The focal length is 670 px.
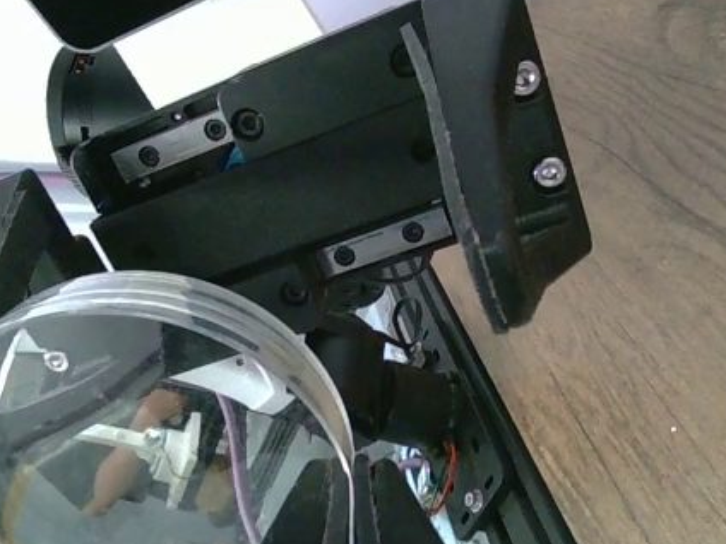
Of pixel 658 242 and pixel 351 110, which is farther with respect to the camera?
pixel 658 242

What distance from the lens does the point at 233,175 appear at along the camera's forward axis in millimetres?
165

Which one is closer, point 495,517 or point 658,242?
point 658,242

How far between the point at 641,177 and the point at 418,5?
325 millimetres

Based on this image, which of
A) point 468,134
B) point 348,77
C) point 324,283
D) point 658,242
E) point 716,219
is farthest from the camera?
point 658,242

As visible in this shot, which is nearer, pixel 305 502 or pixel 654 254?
pixel 305 502

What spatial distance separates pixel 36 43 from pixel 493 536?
589 mm

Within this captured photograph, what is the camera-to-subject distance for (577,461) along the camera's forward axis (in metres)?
0.401

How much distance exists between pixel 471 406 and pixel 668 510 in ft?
0.604

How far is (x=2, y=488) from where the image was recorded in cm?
10.5

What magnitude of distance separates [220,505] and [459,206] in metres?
0.060

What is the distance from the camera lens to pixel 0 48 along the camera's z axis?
0.621m

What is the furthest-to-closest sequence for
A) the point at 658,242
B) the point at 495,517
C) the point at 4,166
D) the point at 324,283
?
1. the point at 495,517
2. the point at 658,242
3. the point at 4,166
4. the point at 324,283

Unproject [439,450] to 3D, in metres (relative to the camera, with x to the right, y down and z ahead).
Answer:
(0.058, 0.138, 0.522)

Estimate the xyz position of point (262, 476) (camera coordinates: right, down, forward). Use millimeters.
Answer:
(-15, 31, 102)

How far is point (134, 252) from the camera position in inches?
6.92

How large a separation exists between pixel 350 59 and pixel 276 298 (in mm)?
66

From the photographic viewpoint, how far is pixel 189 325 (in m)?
0.093

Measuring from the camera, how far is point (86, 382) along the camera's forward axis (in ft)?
0.350

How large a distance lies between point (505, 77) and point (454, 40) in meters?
0.012

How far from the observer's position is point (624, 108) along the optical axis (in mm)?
457

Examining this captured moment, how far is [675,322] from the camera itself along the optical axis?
36.3cm

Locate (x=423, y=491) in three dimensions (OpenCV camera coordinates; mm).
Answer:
(48, 174, 534)
